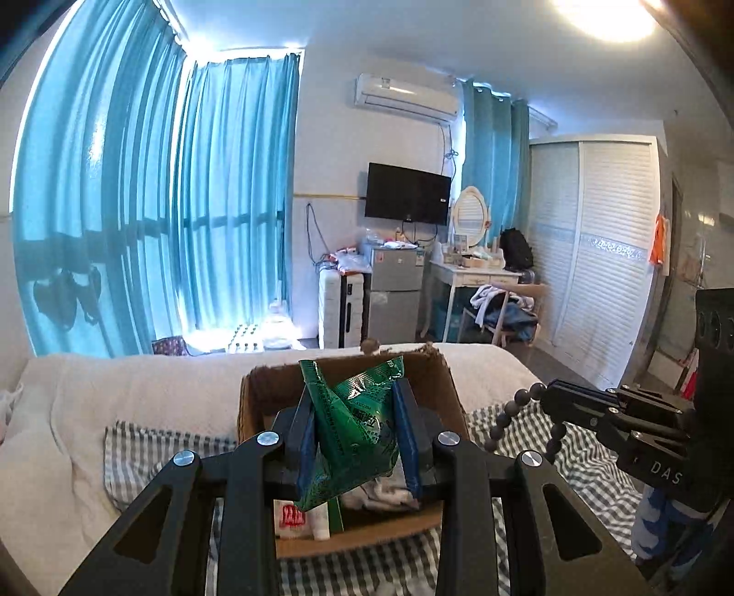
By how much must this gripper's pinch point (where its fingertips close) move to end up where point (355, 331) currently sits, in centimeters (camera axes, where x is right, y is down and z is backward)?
(-3.2, 10.8, -168.3)

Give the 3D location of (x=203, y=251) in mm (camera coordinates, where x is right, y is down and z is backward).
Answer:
(-1107, -407, -1741)

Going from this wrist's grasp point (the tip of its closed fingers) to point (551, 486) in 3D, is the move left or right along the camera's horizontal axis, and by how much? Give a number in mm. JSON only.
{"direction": "right", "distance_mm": 53}

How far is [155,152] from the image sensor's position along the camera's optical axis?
4.309ft

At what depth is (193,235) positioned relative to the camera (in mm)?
1676

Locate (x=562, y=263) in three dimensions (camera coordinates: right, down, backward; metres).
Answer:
(1.659, -0.381, -1.863)

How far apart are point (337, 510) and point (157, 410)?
36.7 centimetres

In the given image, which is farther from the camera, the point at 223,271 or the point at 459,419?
the point at 223,271

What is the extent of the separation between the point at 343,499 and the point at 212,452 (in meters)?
0.219

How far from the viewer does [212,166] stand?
1574 millimetres

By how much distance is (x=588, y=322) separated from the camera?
64.41 inches

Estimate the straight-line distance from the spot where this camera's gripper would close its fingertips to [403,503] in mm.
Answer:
268

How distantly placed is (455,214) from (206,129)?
1966 millimetres

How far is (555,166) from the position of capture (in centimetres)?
175.3

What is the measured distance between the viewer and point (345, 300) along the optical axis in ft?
5.679

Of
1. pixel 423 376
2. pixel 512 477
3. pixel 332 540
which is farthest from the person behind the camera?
pixel 423 376

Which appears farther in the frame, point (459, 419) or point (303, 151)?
point (303, 151)

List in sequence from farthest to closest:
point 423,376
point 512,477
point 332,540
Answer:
point 423,376, point 332,540, point 512,477

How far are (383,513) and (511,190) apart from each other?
2567 mm

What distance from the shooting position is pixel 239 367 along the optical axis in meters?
0.555

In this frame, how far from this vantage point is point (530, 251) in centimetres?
212.9

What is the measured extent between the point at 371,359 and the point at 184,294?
1.927 m

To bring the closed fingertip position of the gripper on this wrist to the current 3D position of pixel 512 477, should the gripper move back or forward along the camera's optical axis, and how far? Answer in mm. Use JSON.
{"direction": "back", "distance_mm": 68}

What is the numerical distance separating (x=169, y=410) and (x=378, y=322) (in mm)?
1521

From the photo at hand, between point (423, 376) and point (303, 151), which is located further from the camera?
point (303, 151)

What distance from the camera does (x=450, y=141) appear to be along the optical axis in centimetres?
189.6

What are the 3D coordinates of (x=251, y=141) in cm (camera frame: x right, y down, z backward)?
(-76.4, -117.0, -160.4)
